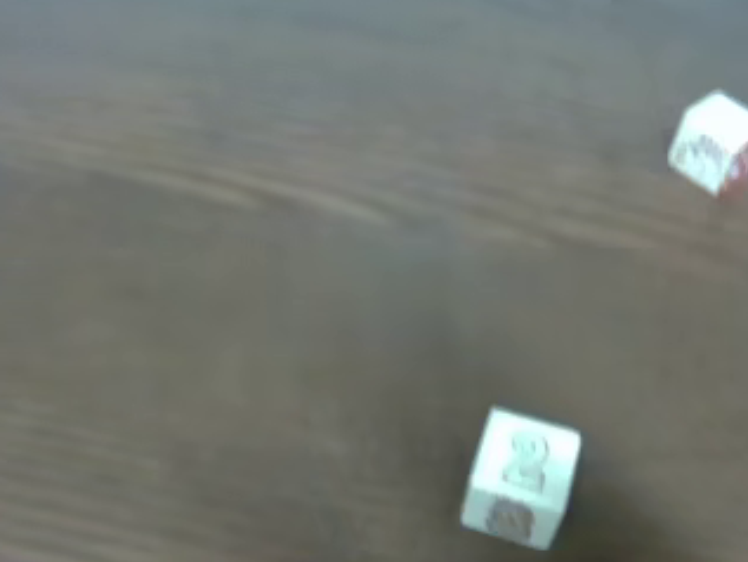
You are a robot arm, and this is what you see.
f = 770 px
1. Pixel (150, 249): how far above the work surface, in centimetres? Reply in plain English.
Its height is 0.0 cm.
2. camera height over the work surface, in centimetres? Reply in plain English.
It's 23.8 cm up.
